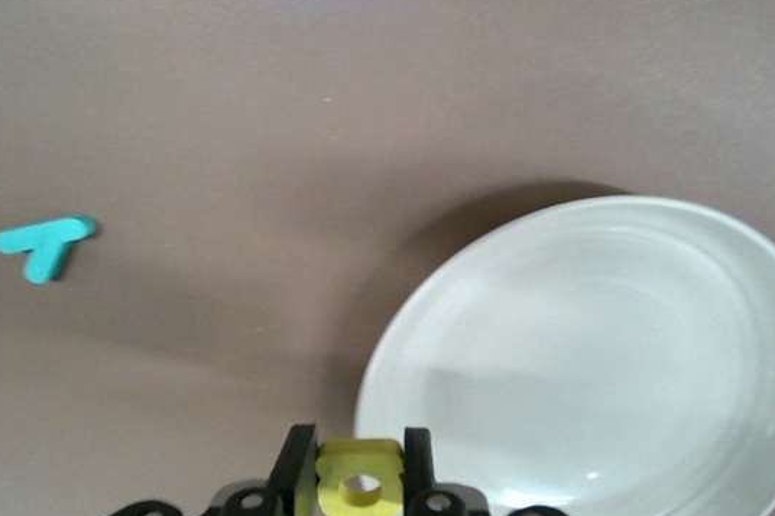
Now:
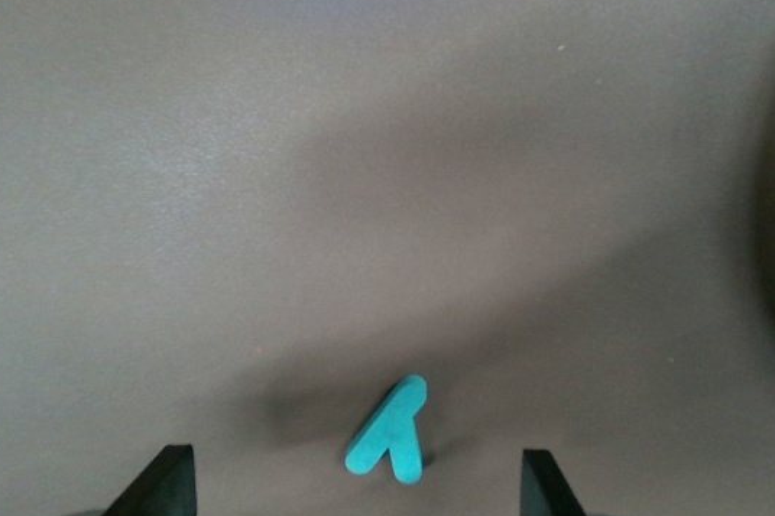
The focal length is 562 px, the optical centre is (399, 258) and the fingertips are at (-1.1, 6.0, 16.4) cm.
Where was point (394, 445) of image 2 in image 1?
[38, 249]
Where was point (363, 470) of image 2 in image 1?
[3, 250]
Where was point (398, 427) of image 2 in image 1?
[49, 240]
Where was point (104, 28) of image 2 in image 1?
out of view
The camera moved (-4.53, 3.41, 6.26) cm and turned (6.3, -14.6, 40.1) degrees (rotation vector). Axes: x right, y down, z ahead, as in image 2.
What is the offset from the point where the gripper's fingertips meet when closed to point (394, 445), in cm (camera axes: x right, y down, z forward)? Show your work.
In image 1: (38, 249)
Lens distortion: small
Corrected for the turn = (38, 249) rotated by (-6.3, 14.6, -40.1) degrees = (289, 474)
Parallax in x = 289 - 394 = -105 px
Pixels from centre = 289 - 399 = -110 px
Depth = (focal length × move right - pixels from centre × move ahead) / parallax = (562 × (-4.53) - (-110) × 6.26) / (-105) = (-2545.86 - (-688.6)) / (-105) = -1857.26 / (-105) = 17.7 cm
Right of the camera = (x - centre x) × depth / focal length = (394 - 399) × 17.7 / 562 = -0.2 cm
Down from the camera = (y - centre y) × depth / focal length = (445 - 258) × 17.7 / 562 = 5.9 cm
Offset = (right, down, depth) - fingertips = (-0.2, 5.9, 17.7) - (-1.1, 6.0, 16.4) = (0.9, -0.1, 1.3) cm
Between the fingers? maybe
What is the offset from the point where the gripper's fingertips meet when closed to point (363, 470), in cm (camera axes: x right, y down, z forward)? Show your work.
In image 1: (3, 250)
Lens distortion: small
Corrected for the turn = (3, 250) rotated by (-6.3, 14.6, -40.1) degrees = (267, 493)
Parallax in x = 267 - 363 = -96 px
Pixels from centre = 267 - 399 = -132 px
Depth = (focal length × move right - pixels from centre × move ahead) / parallax = (562 × (-4.53) - (-132) × 6.26) / (-96) = (-2545.86 - (-826.32)) / (-96) = -1719.54 / (-96) = 17.9 cm
Right of the camera = (x - centre x) × depth / focal length = (363 - 399) × 17.9 / 562 = -1.1 cm
Down from the camera = (y - centre y) × depth / focal length = (470 - 258) × 17.9 / 562 = 6.8 cm
Offset = (right, down, depth) - fingertips = (-1.1, 6.8, 17.9) - (-1.1, 6.0, 16.4) = (0.0, 0.8, 1.5) cm
Between the fingers? maybe
